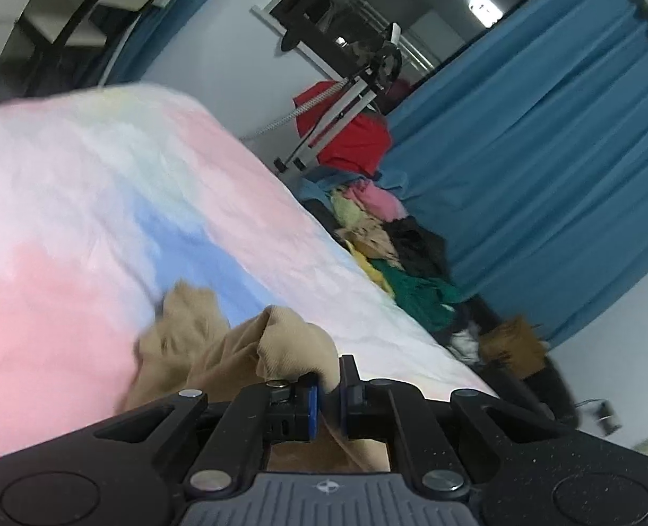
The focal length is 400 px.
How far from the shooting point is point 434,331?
146.4 centimetres

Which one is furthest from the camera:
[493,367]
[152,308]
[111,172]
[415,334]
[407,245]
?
[407,245]

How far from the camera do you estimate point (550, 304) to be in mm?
1974

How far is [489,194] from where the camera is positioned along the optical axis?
180.0cm

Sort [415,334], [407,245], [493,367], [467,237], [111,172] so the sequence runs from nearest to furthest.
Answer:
[111,172] < [415,334] < [493,367] < [407,245] < [467,237]

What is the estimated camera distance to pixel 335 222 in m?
1.557

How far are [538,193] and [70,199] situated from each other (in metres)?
1.944

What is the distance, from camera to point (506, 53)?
58.26 inches

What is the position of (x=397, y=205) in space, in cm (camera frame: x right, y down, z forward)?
(32.9, -25.8, 174.0)

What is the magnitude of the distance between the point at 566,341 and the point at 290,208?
2.001m

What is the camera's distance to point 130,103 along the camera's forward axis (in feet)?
1.965

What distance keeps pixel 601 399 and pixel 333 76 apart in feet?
6.727

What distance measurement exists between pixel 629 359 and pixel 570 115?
126.4 centimetres

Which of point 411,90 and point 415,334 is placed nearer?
point 415,334

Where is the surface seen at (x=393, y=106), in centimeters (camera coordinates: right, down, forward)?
(32.2, -73.2, 172.7)

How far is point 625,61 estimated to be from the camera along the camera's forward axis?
1.368 metres

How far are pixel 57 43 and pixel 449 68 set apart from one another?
1.580 metres

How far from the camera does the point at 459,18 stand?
1618 millimetres

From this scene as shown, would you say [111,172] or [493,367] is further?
[493,367]

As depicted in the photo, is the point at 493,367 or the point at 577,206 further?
the point at 577,206

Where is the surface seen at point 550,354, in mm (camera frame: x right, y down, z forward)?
(1349, 547, 2043)

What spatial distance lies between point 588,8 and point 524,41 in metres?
0.447

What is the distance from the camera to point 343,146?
1.486m
